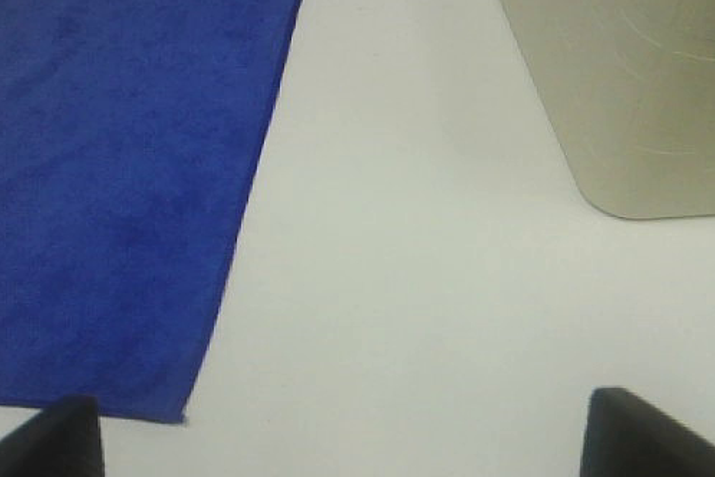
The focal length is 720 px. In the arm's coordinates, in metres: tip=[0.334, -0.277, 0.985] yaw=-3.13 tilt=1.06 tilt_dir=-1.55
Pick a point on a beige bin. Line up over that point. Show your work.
Beige bin: pixel (655, 82)
Where the gripper would land: below the picture
Offset right in the picture ≈ 0.167 m
Offset up in the picture ≈ 0.256 m
Picture right, in the arm's axes = (cos(yaw), sin(yaw)) = (cos(-3.13), sin(-3.13)) = (-1.000, -0.012)
Picture up, in the arm's axes = (-sin(yaw), cos(yaw)) = (0.012, -1.000)
Move = offset right × picture right + offset up × picture up = 0.167 × (-1.000, -0.012) + 0.256 × (0.012, -1.000) = (-0.164, -0.258) m
New position = tip + move = (0.334, -0.277) + (-0.164, -0.258) = (0.170, -0.535) m
Distance to move = √((-0.164)² + (-0.258)²) = 0.306 m
Already lined up (within 0.02 m)? 0.306 ≥ 0.02, so no
